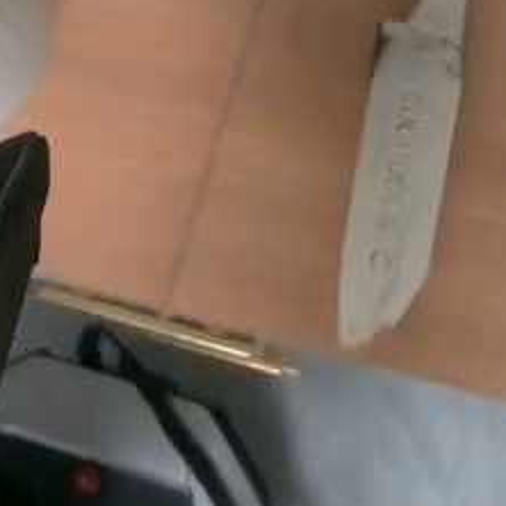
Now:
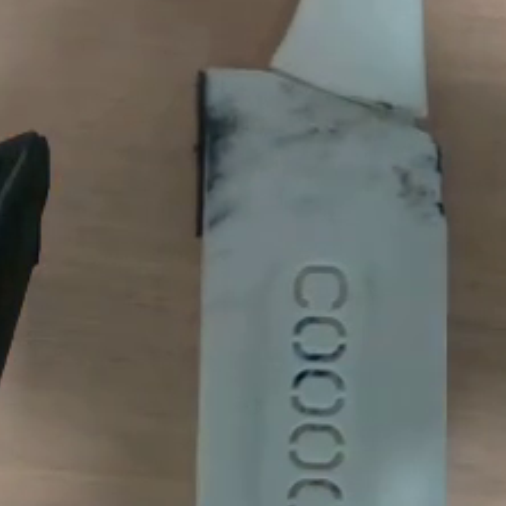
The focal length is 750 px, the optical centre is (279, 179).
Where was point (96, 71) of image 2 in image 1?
[342, 27]
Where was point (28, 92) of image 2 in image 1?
[315, 31]
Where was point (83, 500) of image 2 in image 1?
[316, 172]
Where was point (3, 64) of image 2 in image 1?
[307, 20]
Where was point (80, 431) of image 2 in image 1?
[318, 150]
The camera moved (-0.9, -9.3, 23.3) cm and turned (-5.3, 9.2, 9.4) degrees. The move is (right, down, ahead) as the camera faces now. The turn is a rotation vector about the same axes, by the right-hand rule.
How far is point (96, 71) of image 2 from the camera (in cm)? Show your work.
In image 1: (342, 27)
Lens distortion: small
Without the rotation = (342, 27) rotated by (5.3, -9.2, -9.4) degrees = (190, -46)
Disparity in y = -46 - 71 = -117 px
Pixels from centre = -46 - 179 = -225 px
Depth = (focal length * move down - pixels from centre * move ahead) / disparity = (750 * (-9.3) - (-225) * 23.3) / (-117) = (-6975 - (-5242.5)) / (-117) = -1732.5 / (-117) = 14.8 cm
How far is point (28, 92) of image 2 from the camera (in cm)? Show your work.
In image 1: (315, 31)
Lens distortion: small
Without the rotation = (315, 31) rotated by (5.3, -9.2, -9.4) degrees = (163, -38)
Disparity in x = 163 - 28 = 135 px
Pixels from centre = 163 - 279 = -116 px
Depth = (focal length * move right - pixels from centre * move ahead) / disparity = (750 * (-0.9) - (-116) * 23.3) / 135 = (-675 - (-2702.8)) / 135 = 2027.8 / 135 = 15.0 cm
